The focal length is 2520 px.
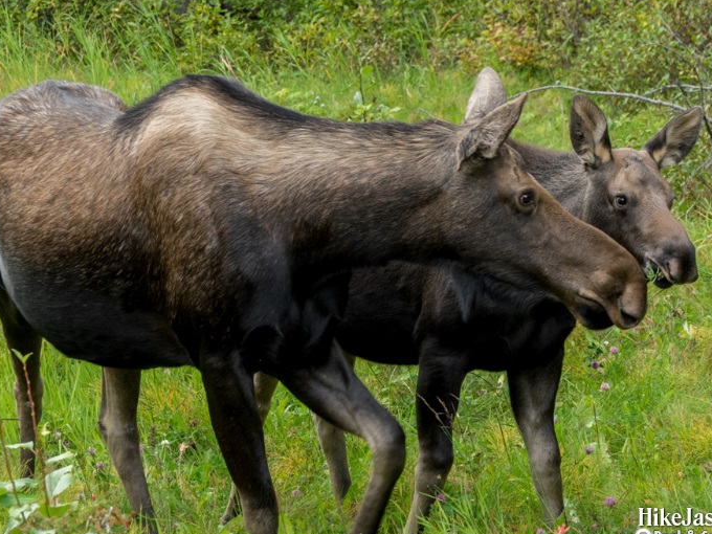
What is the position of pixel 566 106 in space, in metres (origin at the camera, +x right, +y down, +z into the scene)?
(1.78, -1.36, 21.25)

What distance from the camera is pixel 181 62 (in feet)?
70.9

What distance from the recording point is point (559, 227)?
29.0 feet

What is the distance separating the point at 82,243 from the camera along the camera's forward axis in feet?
32.9

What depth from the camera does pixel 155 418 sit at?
1275cm

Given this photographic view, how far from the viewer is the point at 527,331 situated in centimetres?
1034

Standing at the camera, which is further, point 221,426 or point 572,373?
point 572,373

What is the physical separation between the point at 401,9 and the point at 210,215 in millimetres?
16894

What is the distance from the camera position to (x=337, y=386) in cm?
946

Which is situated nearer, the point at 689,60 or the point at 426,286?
the point at 426,286

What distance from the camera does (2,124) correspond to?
11293mm

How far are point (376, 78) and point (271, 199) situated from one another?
43.8 ft

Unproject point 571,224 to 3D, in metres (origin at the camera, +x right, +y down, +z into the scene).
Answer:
(0.76, -0.15, 8.83)

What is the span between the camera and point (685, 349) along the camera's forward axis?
12980 mm

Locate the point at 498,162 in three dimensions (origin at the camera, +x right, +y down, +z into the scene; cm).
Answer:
(51, -37, 899)

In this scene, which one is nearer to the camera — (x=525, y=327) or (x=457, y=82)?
(x=525, y=327)

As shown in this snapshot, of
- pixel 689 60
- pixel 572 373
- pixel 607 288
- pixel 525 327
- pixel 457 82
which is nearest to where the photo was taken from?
pixel 607 288

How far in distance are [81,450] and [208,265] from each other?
360 centimetres

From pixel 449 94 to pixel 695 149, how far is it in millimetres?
4655

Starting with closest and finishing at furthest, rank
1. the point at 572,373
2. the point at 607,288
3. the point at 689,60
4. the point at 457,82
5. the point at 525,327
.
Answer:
the point at 607,288 → the point at 525,327 → the point at 572,373 → the point at 689,60 → the point at 457,82

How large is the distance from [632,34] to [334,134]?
36.6 feet

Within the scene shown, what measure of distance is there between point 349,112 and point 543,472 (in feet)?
30.0

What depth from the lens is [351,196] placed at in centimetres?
914
